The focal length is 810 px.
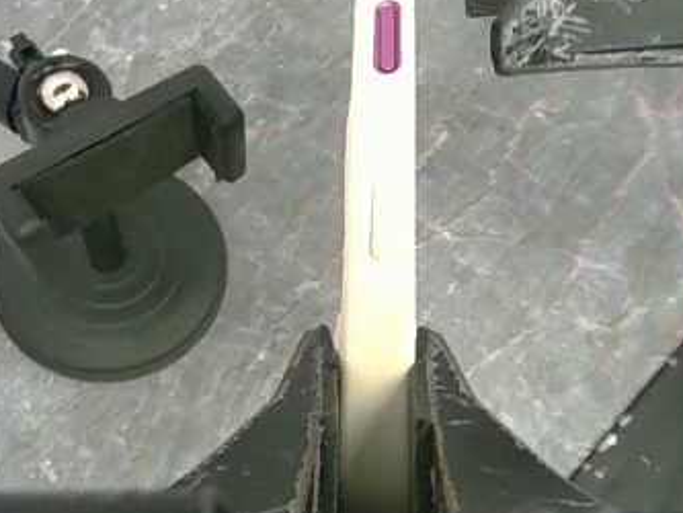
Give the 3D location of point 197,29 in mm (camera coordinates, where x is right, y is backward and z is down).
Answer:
(-81, -462, -129)

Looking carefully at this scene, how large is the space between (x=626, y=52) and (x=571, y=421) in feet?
0.94

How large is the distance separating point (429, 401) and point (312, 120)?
14.10 inches

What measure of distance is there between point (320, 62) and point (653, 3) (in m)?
0.31

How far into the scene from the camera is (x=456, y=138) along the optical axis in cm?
46.6

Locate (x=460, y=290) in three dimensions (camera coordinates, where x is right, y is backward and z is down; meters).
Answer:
(0.065, -0.434, 0.018)

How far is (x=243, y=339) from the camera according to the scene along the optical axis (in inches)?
16.00

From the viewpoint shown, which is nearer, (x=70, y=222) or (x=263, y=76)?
(x=70, y=222)

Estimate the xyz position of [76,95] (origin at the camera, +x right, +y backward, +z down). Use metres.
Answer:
(-0.079, -0.245, -0.048)

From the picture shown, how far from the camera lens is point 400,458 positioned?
0.385 ft

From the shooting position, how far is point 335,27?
47.8cm

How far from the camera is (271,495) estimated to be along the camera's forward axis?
0.08 m

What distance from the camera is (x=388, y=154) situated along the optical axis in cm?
13.9

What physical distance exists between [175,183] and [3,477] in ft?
0.52

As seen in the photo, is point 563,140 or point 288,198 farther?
point 563,140

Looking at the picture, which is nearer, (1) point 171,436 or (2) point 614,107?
(1) point 171,436

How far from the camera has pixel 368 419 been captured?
0.12 metres

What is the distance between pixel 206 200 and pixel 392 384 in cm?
32.1

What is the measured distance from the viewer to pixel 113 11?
18.02 inches

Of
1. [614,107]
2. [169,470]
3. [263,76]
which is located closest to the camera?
[169,470]

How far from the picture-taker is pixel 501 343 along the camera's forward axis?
0.43 metres

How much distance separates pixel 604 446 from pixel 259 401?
182mm

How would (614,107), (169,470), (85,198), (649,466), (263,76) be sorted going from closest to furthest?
(85,198) < (169,470) < (649,466) < (263,76) < (614,107)
